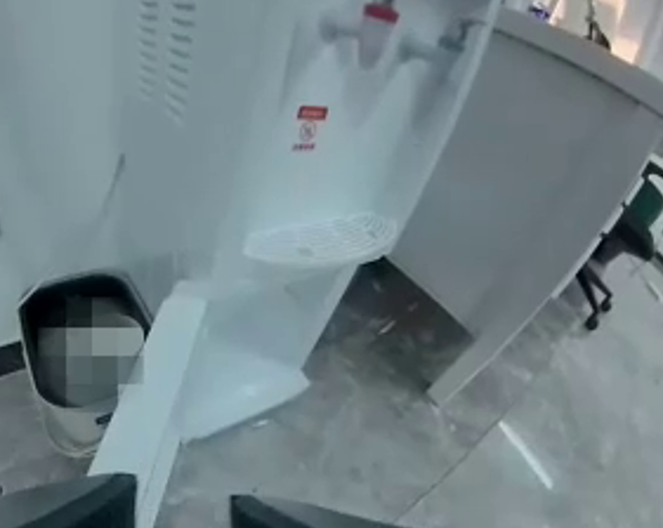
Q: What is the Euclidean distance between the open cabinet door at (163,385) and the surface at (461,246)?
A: 29.2 in
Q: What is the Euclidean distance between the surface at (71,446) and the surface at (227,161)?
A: 19.2 in
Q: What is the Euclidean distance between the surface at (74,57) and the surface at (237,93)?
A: 11.0 in
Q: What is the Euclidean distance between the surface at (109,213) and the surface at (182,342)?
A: 12.9 in
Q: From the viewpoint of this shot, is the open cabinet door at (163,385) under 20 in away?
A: yes
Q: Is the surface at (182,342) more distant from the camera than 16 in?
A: no
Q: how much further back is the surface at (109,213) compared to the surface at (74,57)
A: 6.1 in
